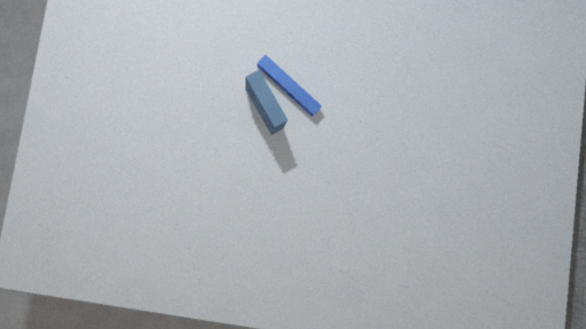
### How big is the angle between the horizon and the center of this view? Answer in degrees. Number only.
83

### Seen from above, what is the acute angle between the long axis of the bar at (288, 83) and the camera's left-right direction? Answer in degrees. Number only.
43

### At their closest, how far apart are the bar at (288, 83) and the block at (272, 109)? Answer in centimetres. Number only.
1.8

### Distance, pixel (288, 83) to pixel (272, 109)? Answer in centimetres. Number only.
8.4

